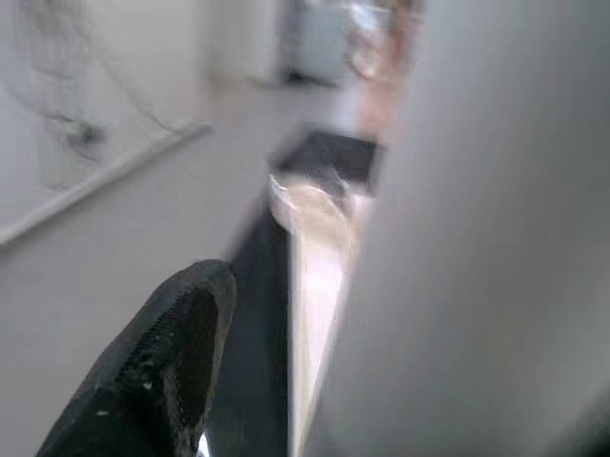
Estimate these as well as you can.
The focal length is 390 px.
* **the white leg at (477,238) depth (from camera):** 5.8 cm
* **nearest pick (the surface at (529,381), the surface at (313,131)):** The surface at (529,381)
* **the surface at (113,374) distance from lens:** 6.0 cm
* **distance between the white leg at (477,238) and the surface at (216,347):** 5.7 cm
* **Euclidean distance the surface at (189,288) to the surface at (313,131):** 51.8 cm
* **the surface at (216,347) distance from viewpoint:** 8.3 cm
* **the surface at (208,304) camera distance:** 8.3 cm
